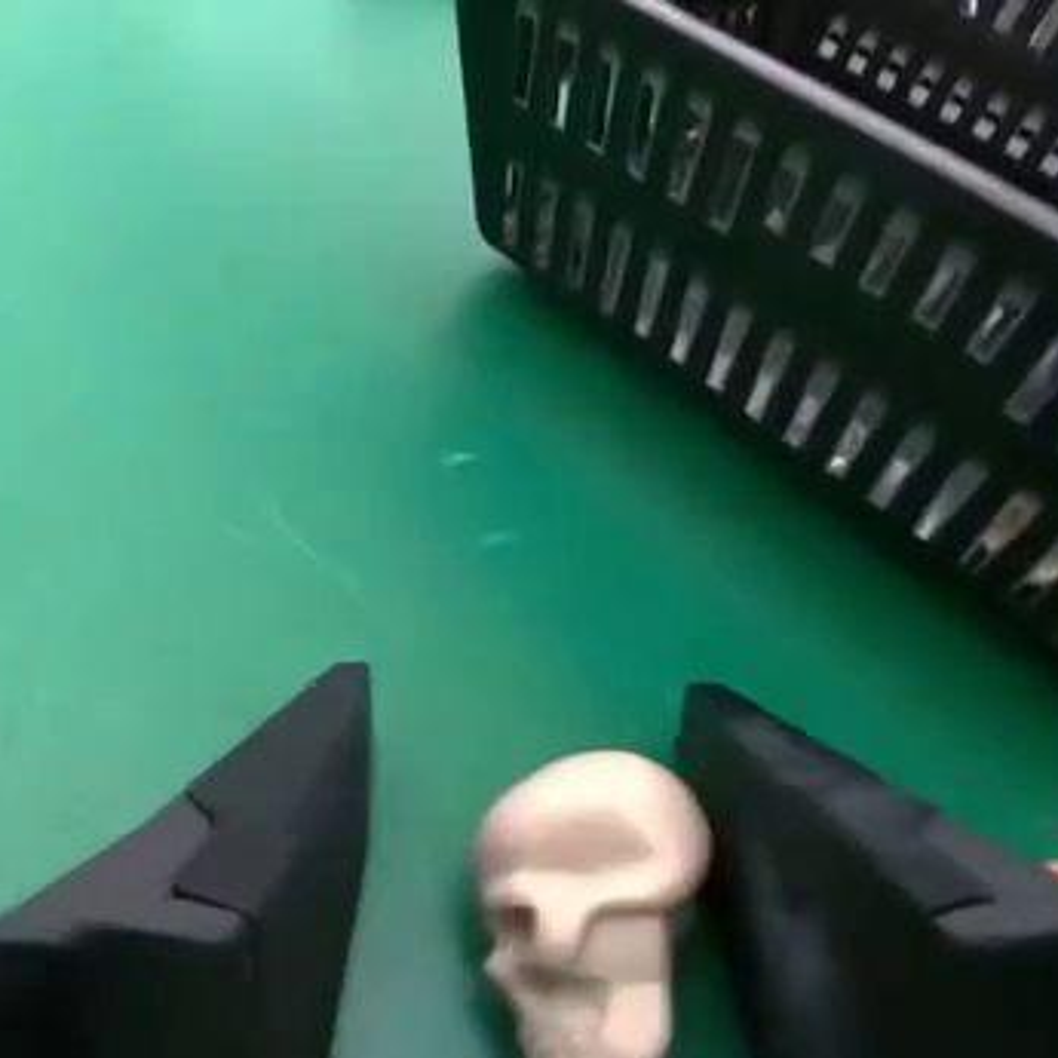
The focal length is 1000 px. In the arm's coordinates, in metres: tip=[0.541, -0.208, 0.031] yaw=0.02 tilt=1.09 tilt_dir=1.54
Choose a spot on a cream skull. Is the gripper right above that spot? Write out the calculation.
Cream skull: pixel (593, 875)
Where the gripper would land: (509, 736)
Error right in the image: about 0.005 m
Error up in the image: about -0.021 m
Image right, in the arm's axes = (cos(yaw), sin(yaw)) = (cos(0.02), sin(0.02)) = (1.000, 0.020)
Image up, in the arm's axes = (-sin(yaw), cos(yaw)) = (-0.020, 1.000)
Move = error right * image right + error up * image up = 0.005 * (1.000, 0.020) + (-0.021) * (-0.020, 1.000) = (0.005, -0.021) m
New position = tip + move = (0.541, -0.208) + (0.005, -0.021) = (0.546, -0.229) m
Length of the move = sqrt(0.005^2 + (-0.021)^2) = 0.022 m
Lined up (within 0.02 m)? 0.022 >= 0.02, so no
